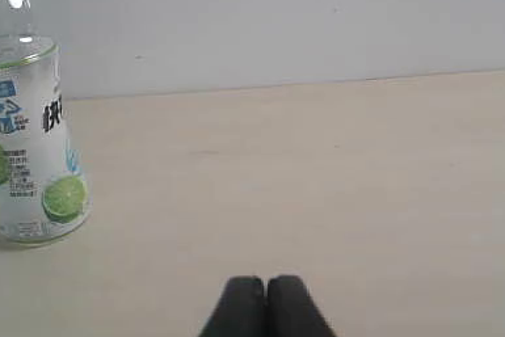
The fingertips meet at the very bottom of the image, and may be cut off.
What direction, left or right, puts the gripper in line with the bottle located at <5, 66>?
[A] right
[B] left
[B]
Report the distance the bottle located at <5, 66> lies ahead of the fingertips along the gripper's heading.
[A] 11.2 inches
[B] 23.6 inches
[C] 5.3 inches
[A]
